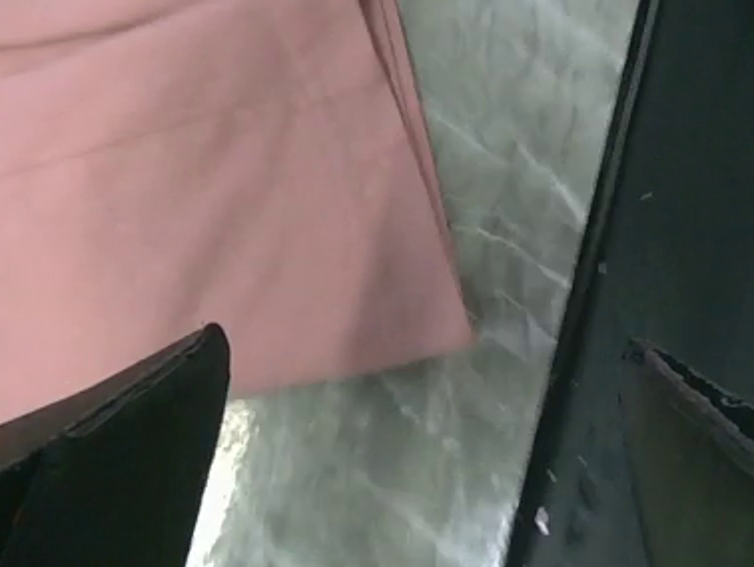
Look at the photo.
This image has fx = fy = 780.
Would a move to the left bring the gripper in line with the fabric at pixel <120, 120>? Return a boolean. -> True
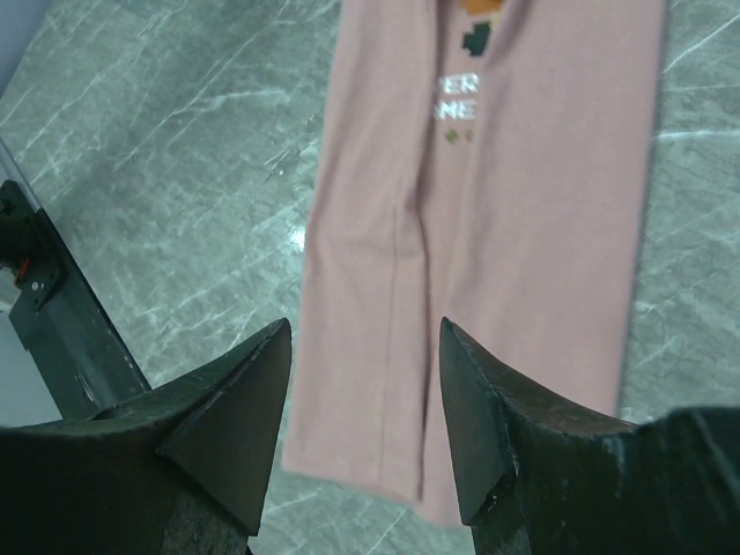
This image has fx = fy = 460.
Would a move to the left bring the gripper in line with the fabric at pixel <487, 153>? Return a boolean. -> False
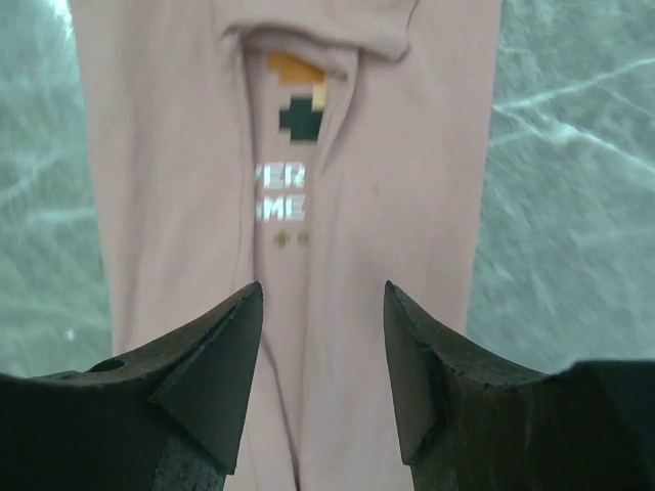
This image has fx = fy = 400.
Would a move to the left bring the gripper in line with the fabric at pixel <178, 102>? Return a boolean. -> True
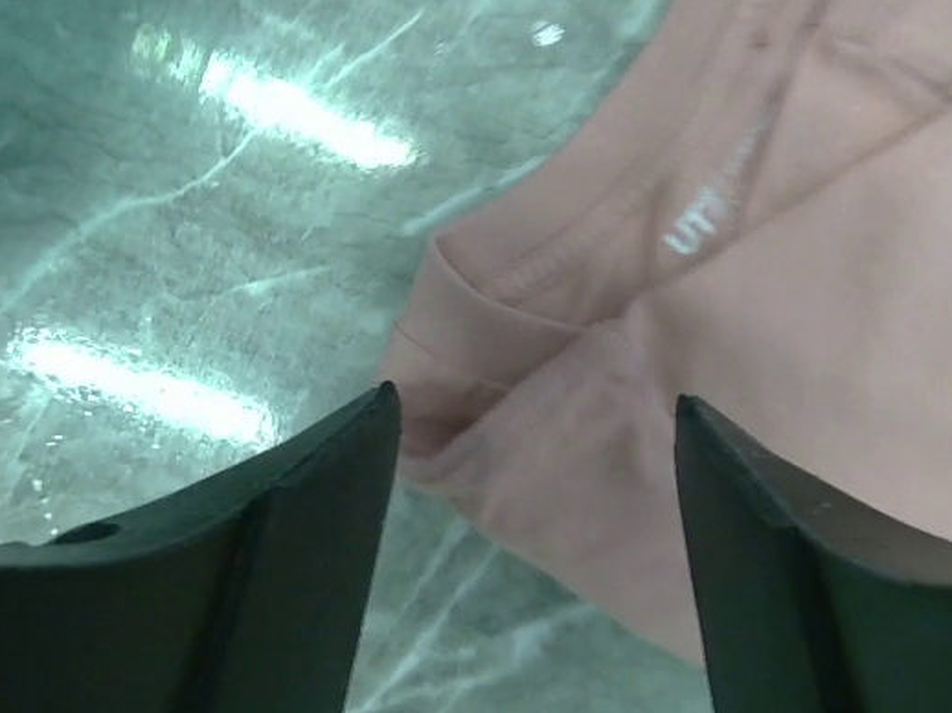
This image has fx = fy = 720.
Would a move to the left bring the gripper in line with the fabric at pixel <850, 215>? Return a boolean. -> False
